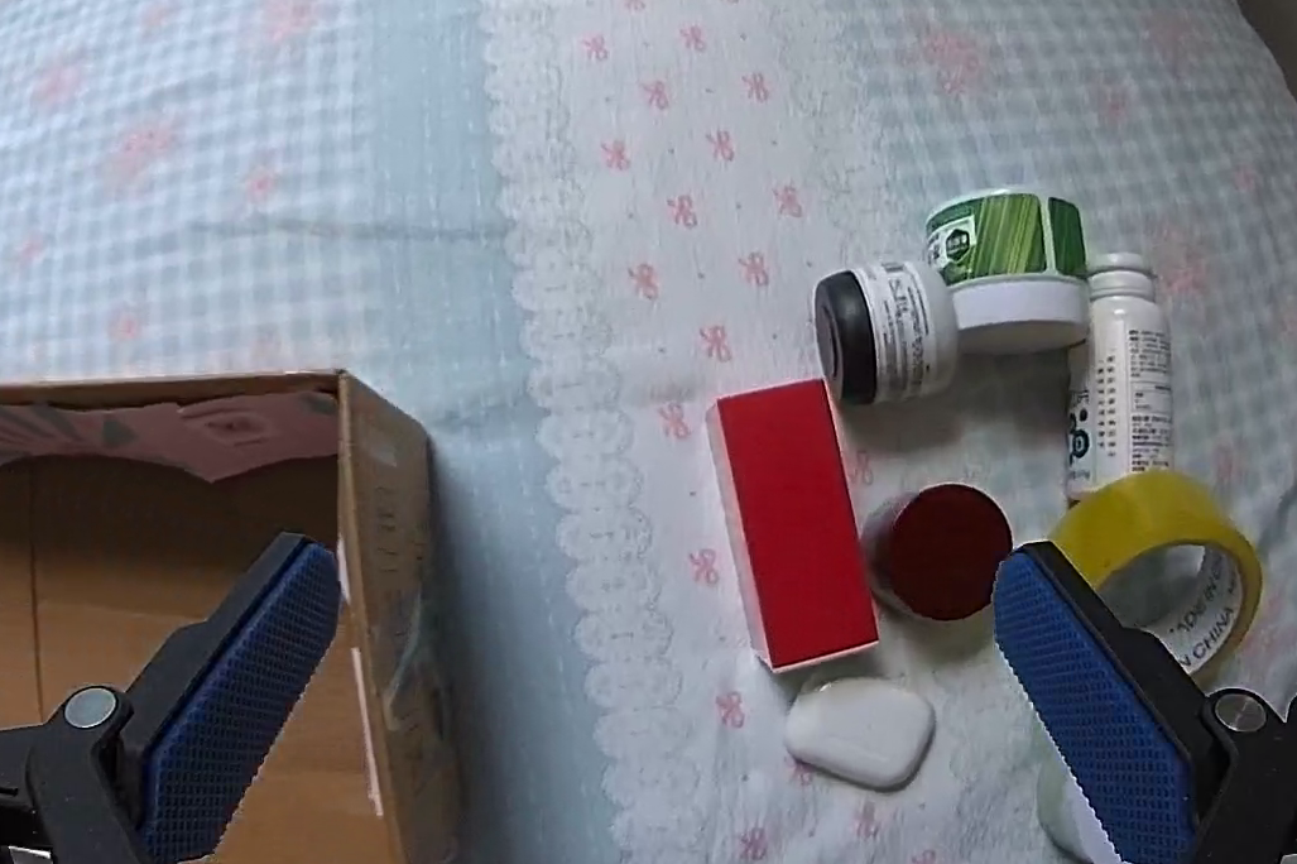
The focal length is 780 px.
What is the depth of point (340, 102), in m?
0.355
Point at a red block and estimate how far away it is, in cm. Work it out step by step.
Pixel: (778, 459)
Endpoints: (731, 538), (852, 512)
Apparent size = sqrt((852 - 731)**2 + (538 - 512)**2) = 124 px
Physical size ~ 4.5 cm
Depth = focal length * physical size / apparent size = 780 * 4.5 / 124 = 28.3 cm
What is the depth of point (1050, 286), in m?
0.272
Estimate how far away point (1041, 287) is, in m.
0.272
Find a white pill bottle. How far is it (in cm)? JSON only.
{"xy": [1122, 368], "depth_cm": 28.7}
